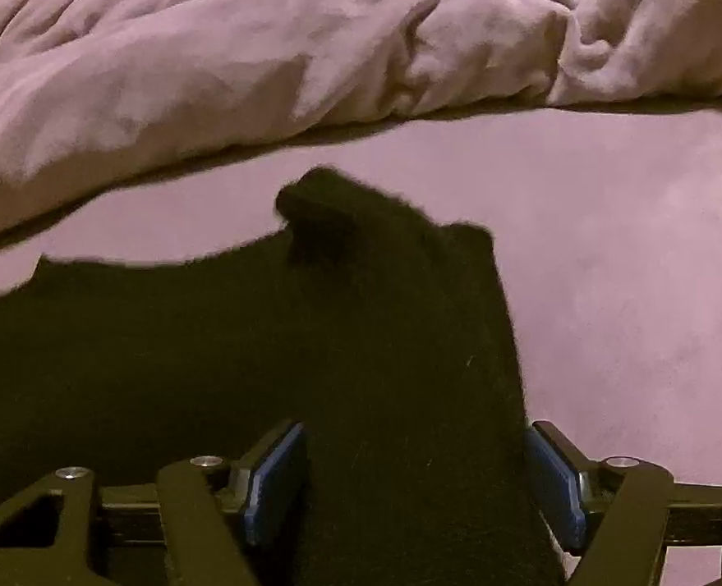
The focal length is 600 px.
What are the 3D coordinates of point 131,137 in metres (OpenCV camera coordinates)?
(-0.169, -0.113, 0.418)

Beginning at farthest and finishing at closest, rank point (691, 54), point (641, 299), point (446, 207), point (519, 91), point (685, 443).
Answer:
point (519, 91) > point (691, 54) > point (446, 207) > point (641, 299) > point (685, 443)

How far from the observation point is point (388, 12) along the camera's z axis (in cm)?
42.8

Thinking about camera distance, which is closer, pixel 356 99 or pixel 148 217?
pixel 148 217

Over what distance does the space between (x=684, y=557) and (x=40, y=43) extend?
32.72 inches

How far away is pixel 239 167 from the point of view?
0.431 metres

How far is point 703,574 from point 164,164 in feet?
1.416

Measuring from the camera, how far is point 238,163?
43.8 centimetres

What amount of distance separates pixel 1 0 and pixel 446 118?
27.45 inches

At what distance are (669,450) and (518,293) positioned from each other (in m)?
0.101

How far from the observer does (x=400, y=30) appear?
1.410ft

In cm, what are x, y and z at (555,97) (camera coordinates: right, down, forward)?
(14.9, -15.2, 44.0)

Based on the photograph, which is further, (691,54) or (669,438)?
(691,54)

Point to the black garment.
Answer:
[158,359]

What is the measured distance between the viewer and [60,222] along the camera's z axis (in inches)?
16.55

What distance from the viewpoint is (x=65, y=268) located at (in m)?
0.316

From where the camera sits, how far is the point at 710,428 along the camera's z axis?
18.3cm

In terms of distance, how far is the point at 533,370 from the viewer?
0.221 metres
